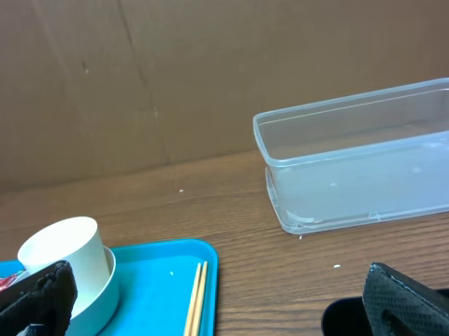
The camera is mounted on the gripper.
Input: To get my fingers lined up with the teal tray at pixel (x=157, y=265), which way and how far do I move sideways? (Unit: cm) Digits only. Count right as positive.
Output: -7.6
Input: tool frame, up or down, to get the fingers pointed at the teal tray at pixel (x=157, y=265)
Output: down
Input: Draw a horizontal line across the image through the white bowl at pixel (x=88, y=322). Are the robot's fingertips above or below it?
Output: above
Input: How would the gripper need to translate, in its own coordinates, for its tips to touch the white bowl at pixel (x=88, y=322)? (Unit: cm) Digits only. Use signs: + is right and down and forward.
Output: (-12.3, 18.0, 12.4)
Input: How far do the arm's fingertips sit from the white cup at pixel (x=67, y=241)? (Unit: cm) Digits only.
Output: 27.1
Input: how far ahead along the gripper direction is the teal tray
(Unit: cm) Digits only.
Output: 21.7
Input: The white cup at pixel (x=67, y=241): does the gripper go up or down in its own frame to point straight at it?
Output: down
